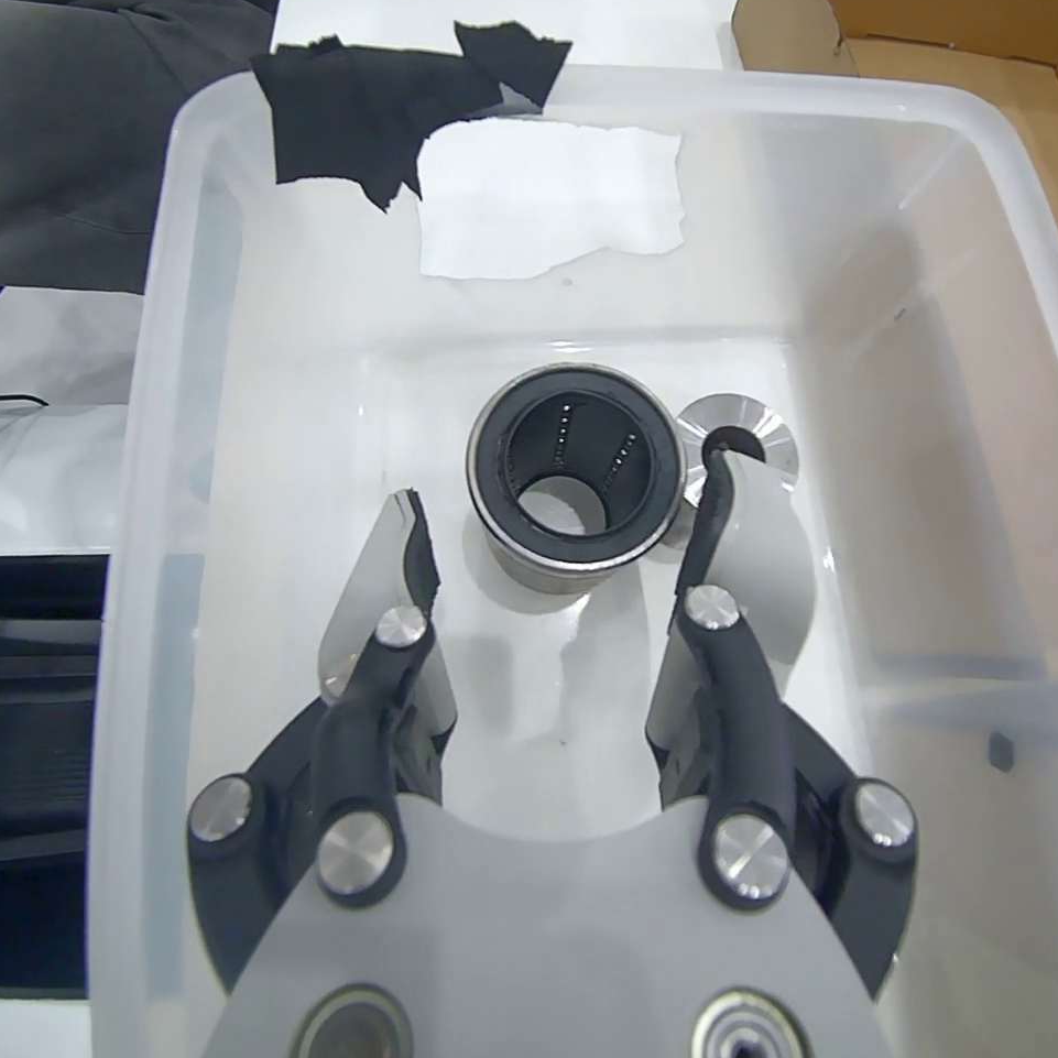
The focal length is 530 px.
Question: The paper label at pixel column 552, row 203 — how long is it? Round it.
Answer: 7 cm.

